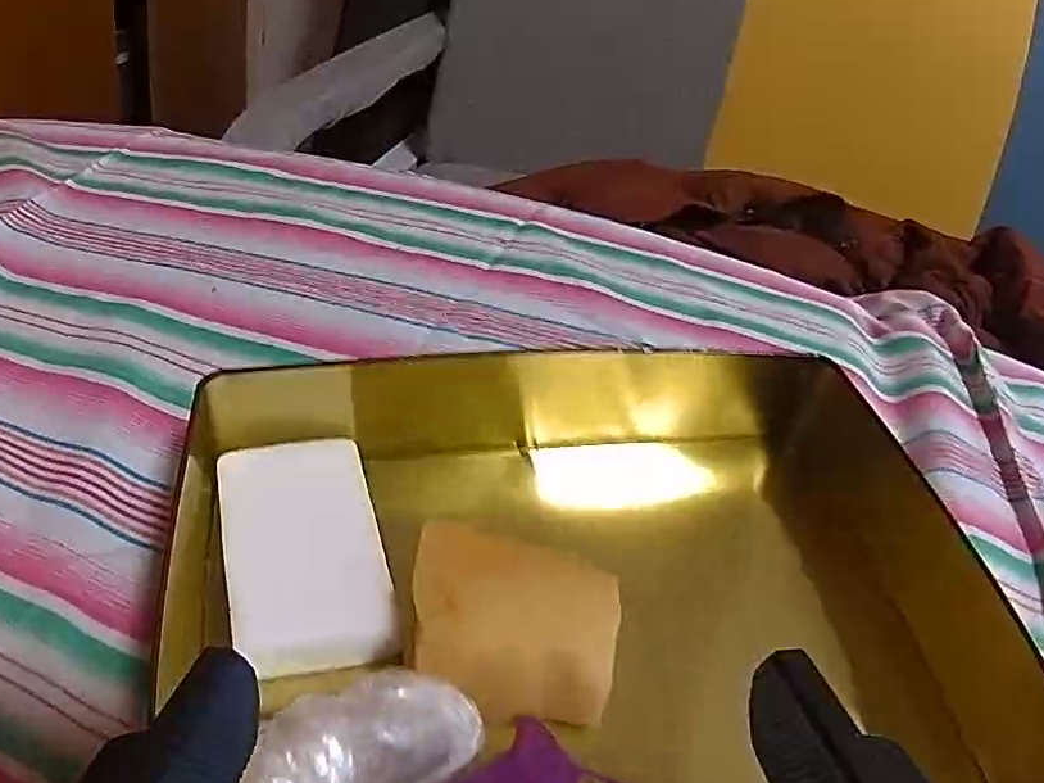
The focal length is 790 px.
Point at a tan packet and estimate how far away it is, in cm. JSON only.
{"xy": [514, 623], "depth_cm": 23.8}
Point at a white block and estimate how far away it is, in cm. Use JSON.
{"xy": [303, 559], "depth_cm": 26.6}
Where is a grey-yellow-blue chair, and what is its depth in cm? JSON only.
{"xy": [841, 45], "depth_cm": 83.3}
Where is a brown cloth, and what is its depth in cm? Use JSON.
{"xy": [906, 250], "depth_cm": 84.3}
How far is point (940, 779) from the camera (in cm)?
23.8
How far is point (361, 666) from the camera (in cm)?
25.4
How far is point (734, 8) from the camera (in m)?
0.85
